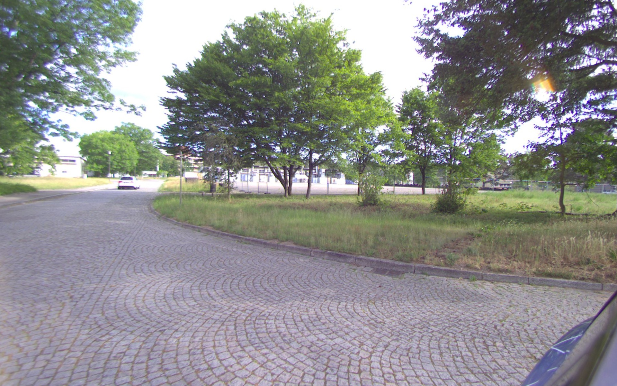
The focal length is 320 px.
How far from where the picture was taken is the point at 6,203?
48.9ft

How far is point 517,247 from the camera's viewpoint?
21.1ft

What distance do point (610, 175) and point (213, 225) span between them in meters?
13.3

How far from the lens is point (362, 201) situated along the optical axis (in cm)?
1594

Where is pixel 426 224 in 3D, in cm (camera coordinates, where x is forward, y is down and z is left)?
(953, 100, -365)

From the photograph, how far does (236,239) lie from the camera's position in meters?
8.35

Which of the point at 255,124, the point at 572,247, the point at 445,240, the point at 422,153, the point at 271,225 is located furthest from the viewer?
the point at 422,153

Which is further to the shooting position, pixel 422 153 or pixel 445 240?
pixel 422 153

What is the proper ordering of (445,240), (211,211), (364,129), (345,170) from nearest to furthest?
(445,240), (211,211), (345,170), (364,129)

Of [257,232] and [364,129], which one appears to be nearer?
[257,232]

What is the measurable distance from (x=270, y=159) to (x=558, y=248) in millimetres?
13980

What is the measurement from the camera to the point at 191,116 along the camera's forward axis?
57.3 feet

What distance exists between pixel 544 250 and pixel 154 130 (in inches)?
803

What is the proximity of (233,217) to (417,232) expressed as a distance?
5.31 metres

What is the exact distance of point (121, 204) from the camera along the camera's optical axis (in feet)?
53.7

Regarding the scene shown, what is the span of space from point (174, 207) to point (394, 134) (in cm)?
1637

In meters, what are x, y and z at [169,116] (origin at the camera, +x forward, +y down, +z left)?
(21.61, -4.76, 9.14)

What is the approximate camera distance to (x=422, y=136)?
27725 millimetres

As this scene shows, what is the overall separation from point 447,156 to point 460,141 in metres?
2.52

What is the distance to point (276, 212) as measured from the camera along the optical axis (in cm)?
1127

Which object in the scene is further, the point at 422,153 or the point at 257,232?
the point at 422,153

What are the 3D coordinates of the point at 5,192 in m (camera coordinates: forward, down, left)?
(18.64, 0.18, 17.47)

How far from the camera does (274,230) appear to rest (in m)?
8.47
